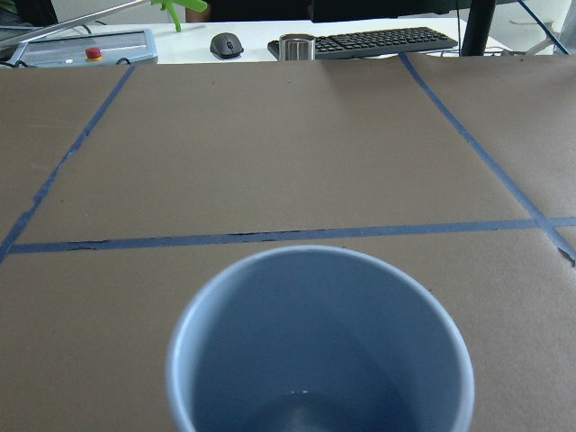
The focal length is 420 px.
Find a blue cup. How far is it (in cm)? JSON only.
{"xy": [307, 337], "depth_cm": 16.4}
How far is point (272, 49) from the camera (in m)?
0.976
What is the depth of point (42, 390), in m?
0.213
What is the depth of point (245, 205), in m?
0.338
